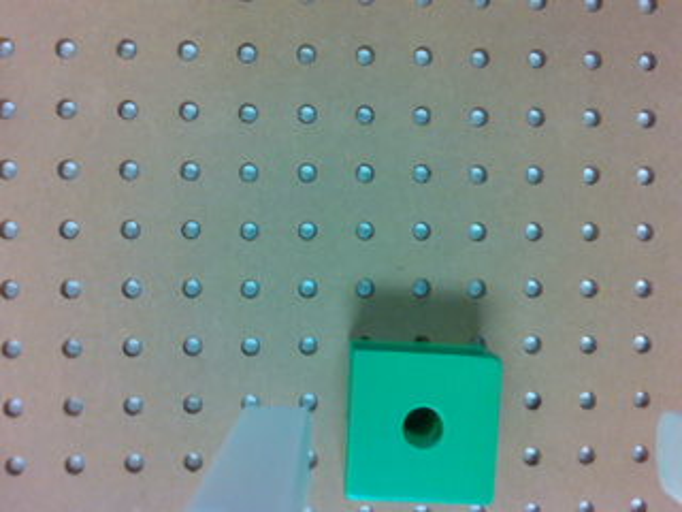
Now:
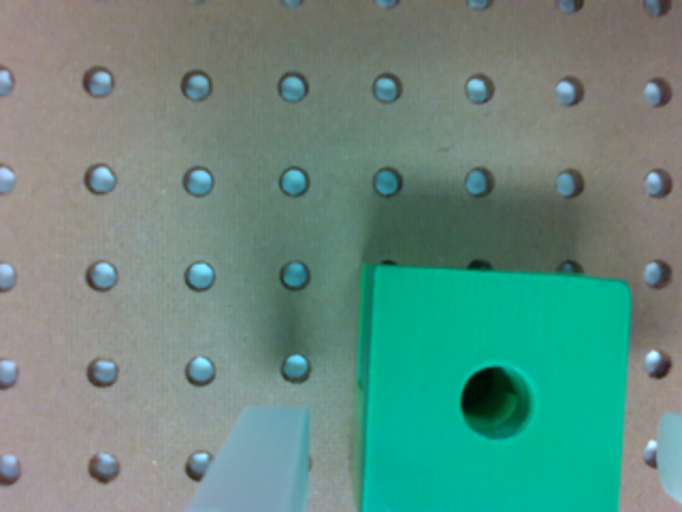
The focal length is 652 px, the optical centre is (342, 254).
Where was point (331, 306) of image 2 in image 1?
[330, 364]
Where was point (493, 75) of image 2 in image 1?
[430, 223]
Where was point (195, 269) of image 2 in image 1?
[247, 341]
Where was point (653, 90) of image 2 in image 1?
[532, 228]
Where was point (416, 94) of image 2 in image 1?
[383, 235]
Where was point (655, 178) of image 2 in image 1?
[532, 283]
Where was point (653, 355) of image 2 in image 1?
[530, 394]
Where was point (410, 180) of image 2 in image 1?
[379, 287]
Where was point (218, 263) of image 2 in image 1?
[261, 338]
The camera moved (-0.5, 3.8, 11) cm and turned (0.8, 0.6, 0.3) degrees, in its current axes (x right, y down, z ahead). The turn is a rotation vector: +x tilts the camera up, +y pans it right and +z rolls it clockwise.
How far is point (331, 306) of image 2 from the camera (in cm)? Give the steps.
In image 1: (330, 364)
Lens distortion: small
Without the rotation = (330, 364) rotated by (-0.8, -0.6, -0.3) degrees = (324, 373)
Parallax in y = 373 - 306 = 67 px
Pixels from centre = 373 - 254 = 119 px
Depth = (focal length * move down - pixels from centre * move ahead) / parallax = (652 * 3.8 - 119 * 11) / 67 = (2477.6 - 1309) / 67 = 1168.6 / 67 = 17.4 cm
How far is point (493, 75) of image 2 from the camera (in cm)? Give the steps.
In image 1: (430, 223)
Lens distortion: small
Without the rotation = (430, 223) rotated by (-0.8, -0.6, -0.3) degrees = (423, 232)
Parallax in y = 232 - 75 = 157 px
Pixels from centre = 232 - 254 = -22 px
Depth = (focal length * move down - pixels from centre * move ahead) / parallax = (652 * 3.8 - (-22) * 11) / 157 = (2477.6 - (-242)) / 157 = 2719.6 / 157 = 17.3 cm
